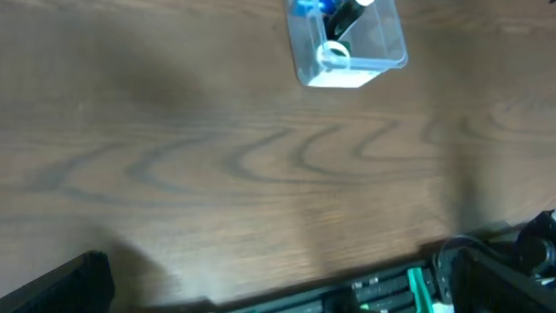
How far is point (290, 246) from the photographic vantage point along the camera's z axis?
0.457m

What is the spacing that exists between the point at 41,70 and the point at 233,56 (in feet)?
0.772

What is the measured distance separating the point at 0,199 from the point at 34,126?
83 millimetres

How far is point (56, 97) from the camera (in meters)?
0.402

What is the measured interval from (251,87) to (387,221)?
10.70 inches

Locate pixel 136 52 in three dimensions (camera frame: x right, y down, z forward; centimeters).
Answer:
(-18.1, -13.4, 44.9)

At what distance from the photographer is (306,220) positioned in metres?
0.473

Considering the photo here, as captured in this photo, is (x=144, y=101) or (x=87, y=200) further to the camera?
(x=144, y=101)

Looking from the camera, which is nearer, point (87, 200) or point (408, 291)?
point (87, 200)

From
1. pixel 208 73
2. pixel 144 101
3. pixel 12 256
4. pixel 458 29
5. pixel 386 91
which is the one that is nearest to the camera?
pixel 12 256

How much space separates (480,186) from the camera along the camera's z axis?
0.598 metres

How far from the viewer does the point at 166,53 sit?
46.2cm

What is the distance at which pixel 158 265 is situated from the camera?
0.397m

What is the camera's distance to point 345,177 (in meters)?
0.510

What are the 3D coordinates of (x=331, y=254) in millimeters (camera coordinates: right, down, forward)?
(69, 128, 474)

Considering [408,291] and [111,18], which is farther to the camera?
[408,291]

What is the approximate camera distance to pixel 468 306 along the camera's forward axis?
8.9 cm

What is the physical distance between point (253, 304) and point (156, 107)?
265 millimetres

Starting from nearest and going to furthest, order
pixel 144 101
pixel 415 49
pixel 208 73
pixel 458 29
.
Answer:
pixel 144 101
pixel 208 73
pixel 415 49
pixel 458 29

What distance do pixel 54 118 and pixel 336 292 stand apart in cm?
39.0

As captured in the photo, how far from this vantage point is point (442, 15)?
0.679 meters

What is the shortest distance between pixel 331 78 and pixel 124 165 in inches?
11.48

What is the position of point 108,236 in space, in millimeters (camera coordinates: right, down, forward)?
(-184, 87, 386)
